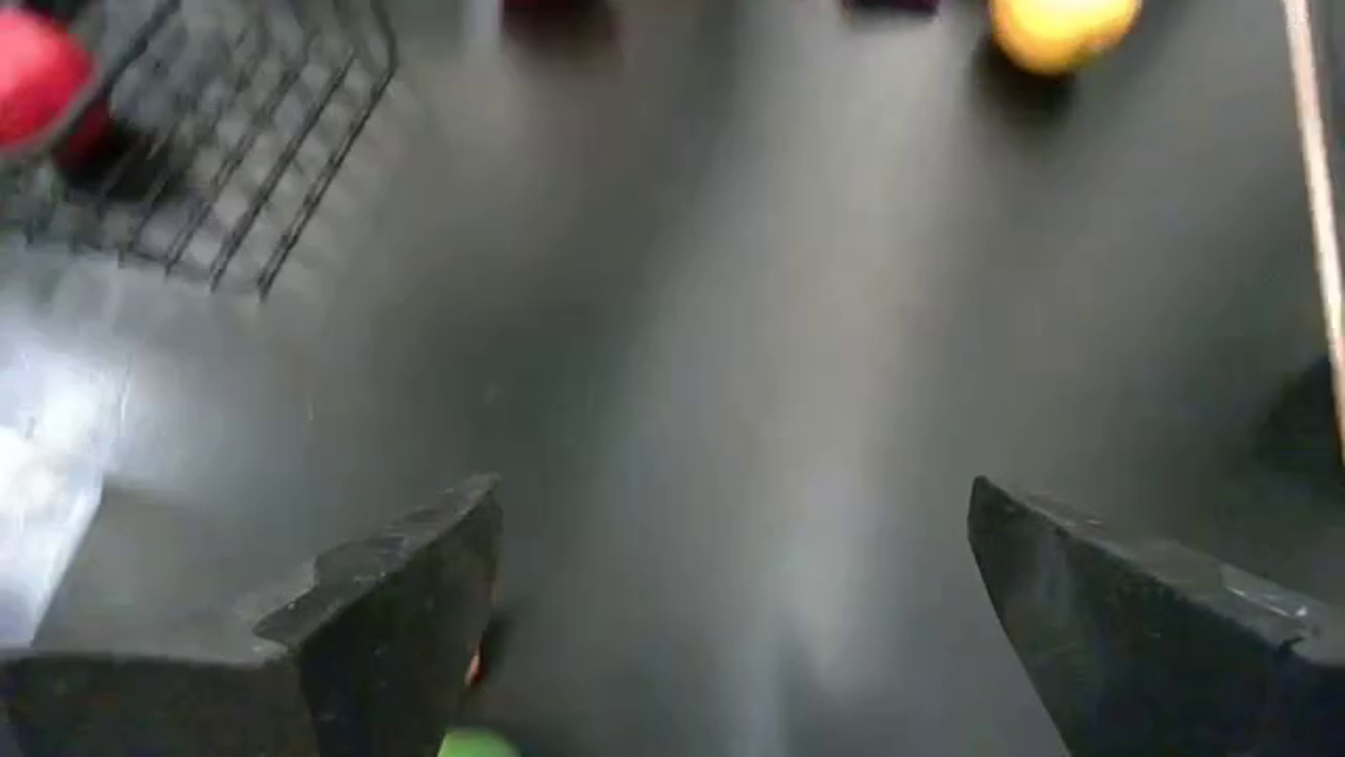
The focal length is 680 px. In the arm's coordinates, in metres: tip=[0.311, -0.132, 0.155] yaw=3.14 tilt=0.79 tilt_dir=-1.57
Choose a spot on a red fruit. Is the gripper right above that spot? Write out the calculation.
Red fruit: at (49, 66)
Where the gripper would land: (712, 617)
Gap right in the image ≈ -0.322 m
Gap up in the image ≈ 0.256 m
Image right, in the arm's axes = (cos(yaw), sin(yaw)) = (cos(3.14), sin(3.14)) = (-1.000, 0.002)
Image up, in the arm's axes = (-sin(yaw), cos(yaw)) = (-0.002, -1.000)
Move = gap right × image right + gap up × image up = -0.322 × (-1.000, 0.002) + 0.256 × (-0.002, -1.000) = (0.321, -0.257) m
Goal = tip + move = (0.311, -0.132) + (0.321, -0.257) = (0.632, -0.389) m
Length of the move = √(0.321² + (-0.257)²) = 0.411 m
Lined up (within 0.02 m)? 0.411 ≥ 0.02, so no
